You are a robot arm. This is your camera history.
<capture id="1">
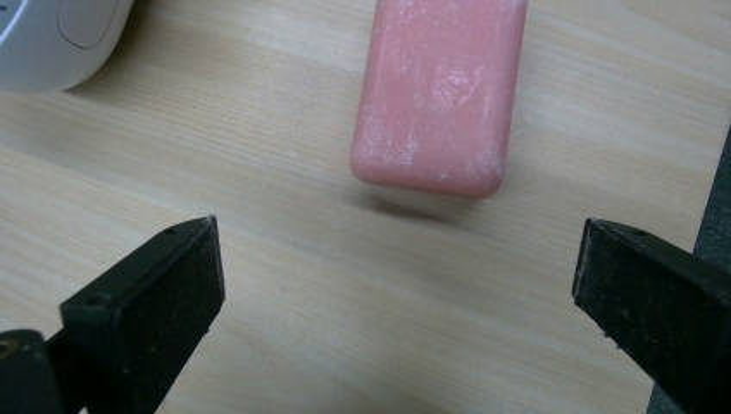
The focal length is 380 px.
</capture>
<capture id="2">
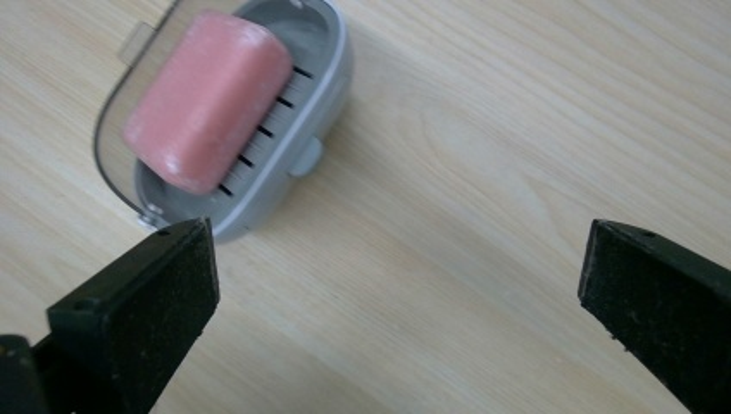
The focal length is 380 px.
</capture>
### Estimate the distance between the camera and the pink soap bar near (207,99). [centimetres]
around 16.1 cm

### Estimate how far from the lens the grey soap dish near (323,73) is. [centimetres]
around 16.6 cm

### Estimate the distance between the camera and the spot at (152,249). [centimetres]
around 7.3 cm

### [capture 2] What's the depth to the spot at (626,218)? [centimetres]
around 20.9 cm

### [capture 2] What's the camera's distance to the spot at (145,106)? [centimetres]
around 16.9 cm

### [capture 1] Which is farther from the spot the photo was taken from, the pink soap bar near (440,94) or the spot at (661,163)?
the spot at (661,163)

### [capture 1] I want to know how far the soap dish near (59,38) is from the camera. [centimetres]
around 12.5 cm

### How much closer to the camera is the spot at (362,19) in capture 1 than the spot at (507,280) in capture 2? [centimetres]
4.8 cm

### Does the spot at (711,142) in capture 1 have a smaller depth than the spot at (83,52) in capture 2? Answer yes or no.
yes

